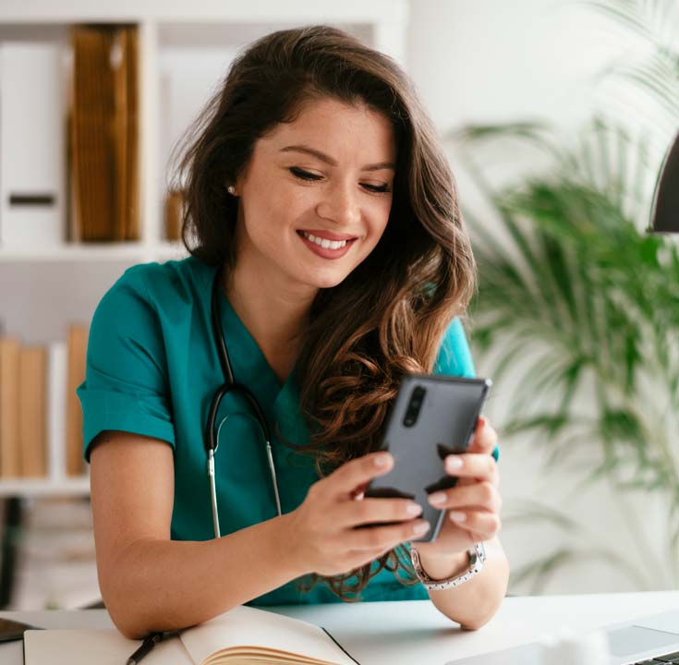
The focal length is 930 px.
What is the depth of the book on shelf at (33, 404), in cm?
219.5
